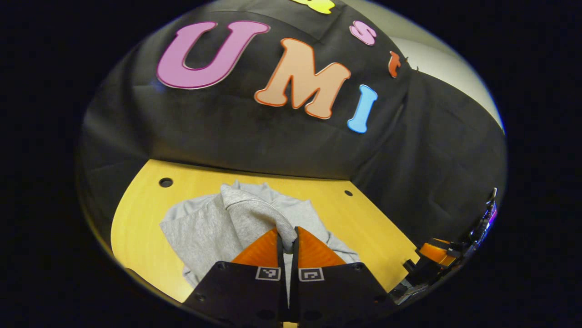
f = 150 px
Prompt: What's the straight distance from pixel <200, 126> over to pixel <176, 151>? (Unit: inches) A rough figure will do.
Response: Just about 6in.

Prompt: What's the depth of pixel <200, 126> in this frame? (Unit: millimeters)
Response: That's 381mm.

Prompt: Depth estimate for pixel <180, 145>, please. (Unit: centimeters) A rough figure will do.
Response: About 39cm.

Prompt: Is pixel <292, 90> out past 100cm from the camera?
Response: No.

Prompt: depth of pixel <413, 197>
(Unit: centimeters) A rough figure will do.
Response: Approximately 58cm.

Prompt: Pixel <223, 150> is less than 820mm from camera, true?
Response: Yes.

